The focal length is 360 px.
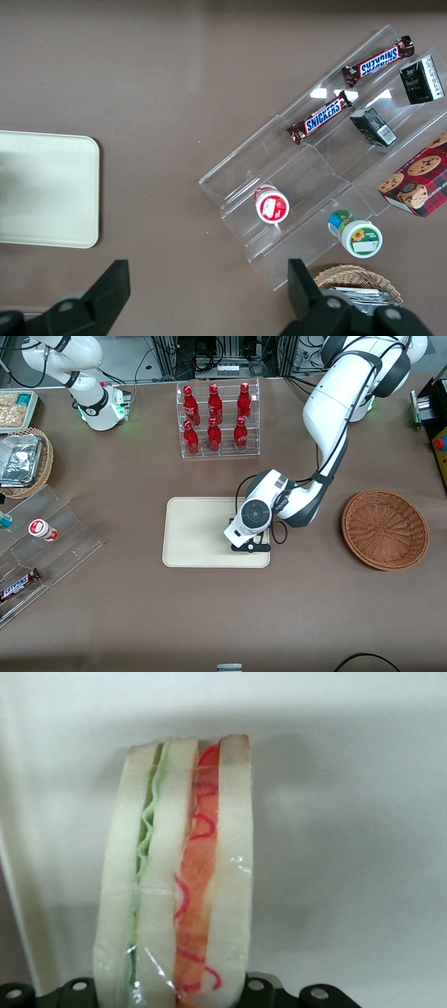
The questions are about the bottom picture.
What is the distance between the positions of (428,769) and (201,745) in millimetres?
100

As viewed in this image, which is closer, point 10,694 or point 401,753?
point 10,694

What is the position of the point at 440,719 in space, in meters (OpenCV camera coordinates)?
(0.090, -0.050, 0.152)

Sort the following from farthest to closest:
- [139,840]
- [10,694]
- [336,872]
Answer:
[336,872] > [10,694] > [139,840]

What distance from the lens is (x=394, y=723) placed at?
151 mm

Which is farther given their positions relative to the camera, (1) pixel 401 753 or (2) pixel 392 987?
(2) pixel 392 987

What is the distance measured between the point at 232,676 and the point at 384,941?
0.510 ft

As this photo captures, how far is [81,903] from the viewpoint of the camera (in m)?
0.175

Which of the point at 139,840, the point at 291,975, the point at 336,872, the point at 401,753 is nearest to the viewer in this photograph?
the point at 139,840

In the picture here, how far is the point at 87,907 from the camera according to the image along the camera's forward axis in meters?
0.176

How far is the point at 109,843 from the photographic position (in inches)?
4.62

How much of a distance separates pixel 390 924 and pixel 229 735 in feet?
0.434

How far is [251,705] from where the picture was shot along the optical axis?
0.145m

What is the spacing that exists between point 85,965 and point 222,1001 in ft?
0.397

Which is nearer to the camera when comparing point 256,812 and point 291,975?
point 256,812

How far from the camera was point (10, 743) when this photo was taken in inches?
5.64

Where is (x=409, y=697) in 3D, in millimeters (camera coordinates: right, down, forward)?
(76, -58, 148)

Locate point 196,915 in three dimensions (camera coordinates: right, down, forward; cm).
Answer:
(-0.8, 2.2, 10.4)

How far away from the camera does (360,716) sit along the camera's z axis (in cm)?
14.9

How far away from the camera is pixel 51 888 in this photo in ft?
0.560

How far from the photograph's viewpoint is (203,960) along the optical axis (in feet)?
0.326

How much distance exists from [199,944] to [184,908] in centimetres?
1.1

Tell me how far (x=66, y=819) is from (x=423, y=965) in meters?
0.204
